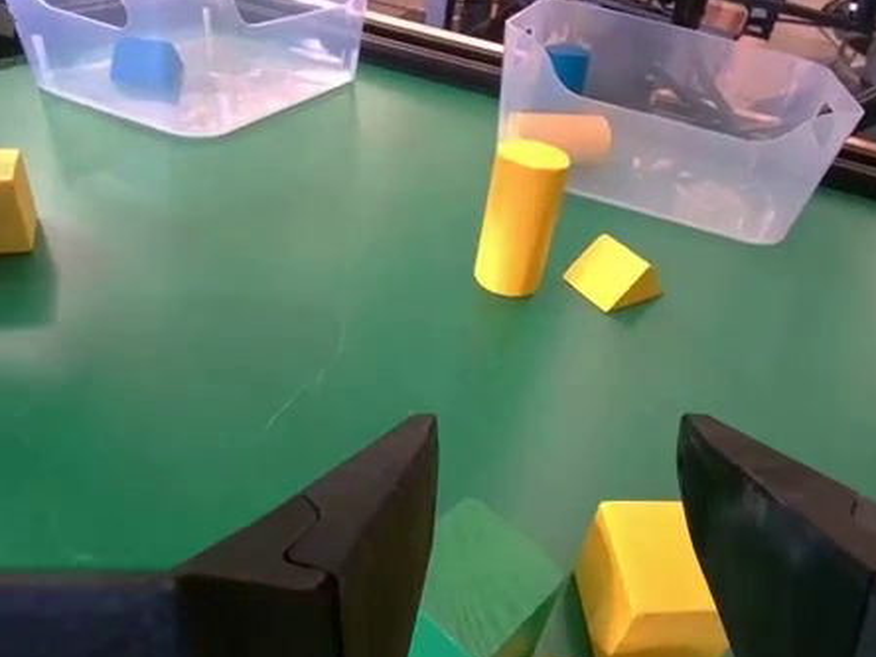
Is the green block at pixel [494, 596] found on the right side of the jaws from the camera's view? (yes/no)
no
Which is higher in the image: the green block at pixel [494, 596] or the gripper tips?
the gripper tips
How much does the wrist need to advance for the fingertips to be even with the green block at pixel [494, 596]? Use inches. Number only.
0.3
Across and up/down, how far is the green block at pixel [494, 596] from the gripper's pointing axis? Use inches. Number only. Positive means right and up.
[-0.5, -1.6]
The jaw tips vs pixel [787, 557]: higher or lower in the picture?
higher
